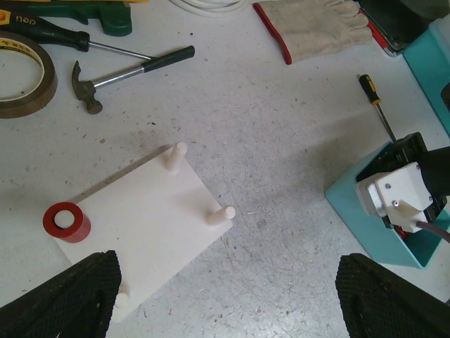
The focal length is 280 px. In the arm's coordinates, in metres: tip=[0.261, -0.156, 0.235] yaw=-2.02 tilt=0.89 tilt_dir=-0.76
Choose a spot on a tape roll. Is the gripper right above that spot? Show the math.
Tape roll: pixel (22, 105)
Spot straight below the gripper: (160, 279)
Gap right in the image ≈ -0.158 m
Gap up in the image ≈ 0.168 m
Image right, in the arm's axes = (cos(yaw), sin(yaw)) = (cos(-2.02), sin(-2.02)) = (-0.434, -0.901)
Image up, in the arm's axes = (-sin(yaw), cos(yaw)) = (0.901, -0.434)
Move = gap right × image right + gap up × image up = -0.158 × (-0.434, -0.901) + 0.168 × (0.901, -0.434) = (0.220, 0.069) m
Target = tip + move = (0.261, -0.156) + (0.220, 0.069) = (0.481, -0.087) m
Length of the move = √(0.220² + 0.069²) = 0.231 m
Lined up (within 0.02 m)? 0.231 ≥ 0.02, so no
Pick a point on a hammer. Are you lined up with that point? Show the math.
Hammer: pixel (85, 89)
Spot straight below the gripper: (160, 279)
Gap right in the image ≈ -0.105 m
Gap up in the image ≈ 0.204 m
Image right, in the arm's axes = (cos(yaw), sin(yaw)) = (cos(-2.02), sin(-2.02)) = (-0.434, -0.901)
Image up, in the arm's axes = (-sin(yaw), cos(yaw)) = (0.901, -0.434)
Move = gap right × image right + gap up × image up = -0.105 × (-0.434, -0.901) + 0.204 × (0.901, -0.434) = (0.229, 0.006) m
Target = tip + move = (0.261, -0.156) + (0.229, 0.006) = (0.490, -0.150) m
Length of the move = √(0.229² + 0.006²) = 0.229 m
Lined up (within 0.02 m)? 0.229 ≥ 0.02, so no
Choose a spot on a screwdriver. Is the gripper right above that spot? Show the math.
Screwdriver: pixel (30, 26)
Spot straight below the gripper: (160, 279)
Gap right in the image ≈ -0.170 m
Gap up in the image ≈ 0.265 m
Image right, in the arm's axes = (cos(yaw), sin(yaw)) = (cos(-2.02), sin(-2.02)) = (-0.434, -0.901)
Image up, in the arm's axes = (-sin(yaw), cos(yaw)) = (0.901, -0.434)
Move = gap right × image right + gap up × image up = -0.170 × (-0.434, -0.901) + 0.265 × (0.901, -0.434) = (0.313, 0.038) m
Target = tip + move = (0.261, -0.156) + (0.313, 0.038) = (0.574, -0.118) m
Length of the move = √(0.313² + 0.038²) = 0.315 m
Lined up (within 0.02 m)? 0.315 ≥ 0.02, so no
